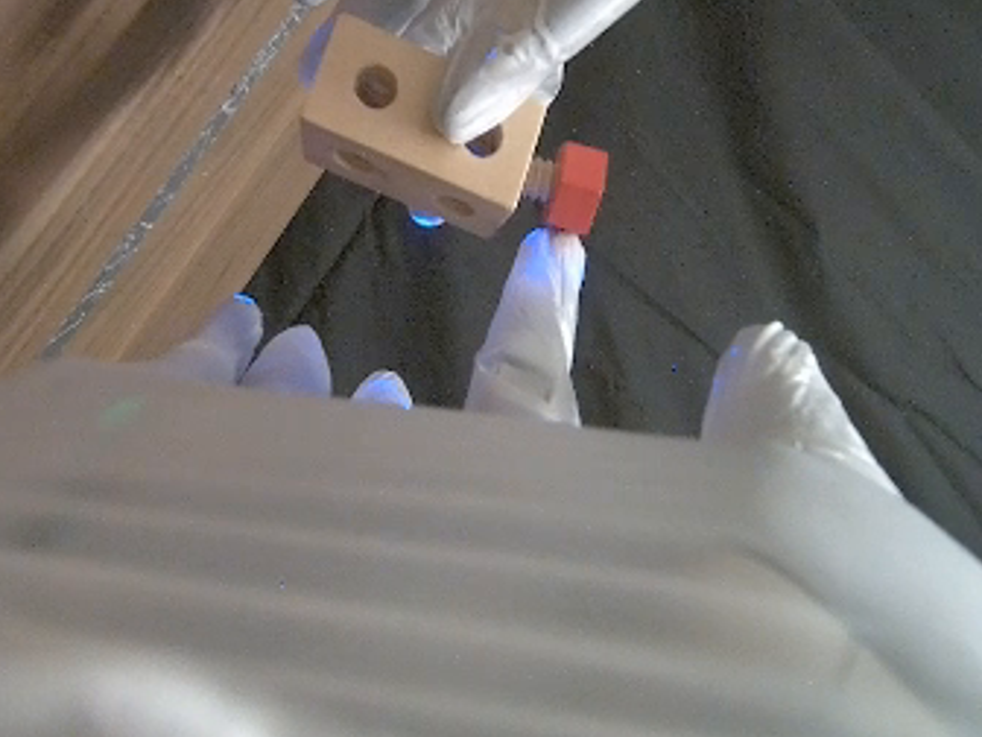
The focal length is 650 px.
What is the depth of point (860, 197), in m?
0.68
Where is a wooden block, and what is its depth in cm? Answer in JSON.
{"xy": [378, 144], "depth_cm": 17.3}
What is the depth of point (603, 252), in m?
0.62
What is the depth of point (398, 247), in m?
0.59
